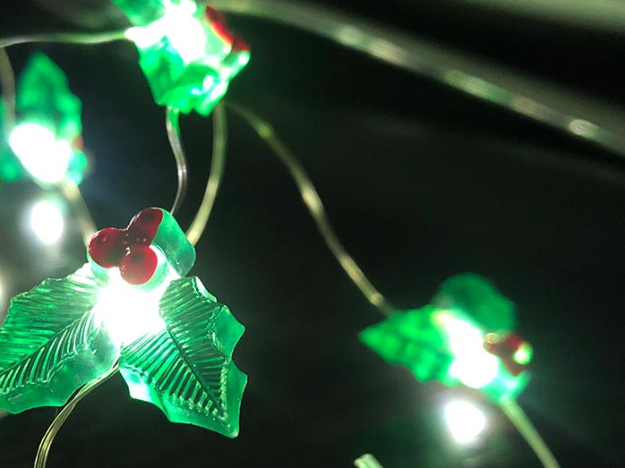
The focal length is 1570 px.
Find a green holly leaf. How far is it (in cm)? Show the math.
Location: (189, 361)
Edges: (176, 282), (203, 428)
Size in the image = sqrt((203 - 176)^2 + (428 - 282)^2) = 148 px
Physical size: about 1.5 cm
Depth = focal length * physical size / size in the image = 1570 * 1.5 / 148 = 15.9 cm
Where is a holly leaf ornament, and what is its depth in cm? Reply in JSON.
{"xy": [121, 331], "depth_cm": 16.7}
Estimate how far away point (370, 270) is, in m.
0.241
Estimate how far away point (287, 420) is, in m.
0.216
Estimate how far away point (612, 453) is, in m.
0.209
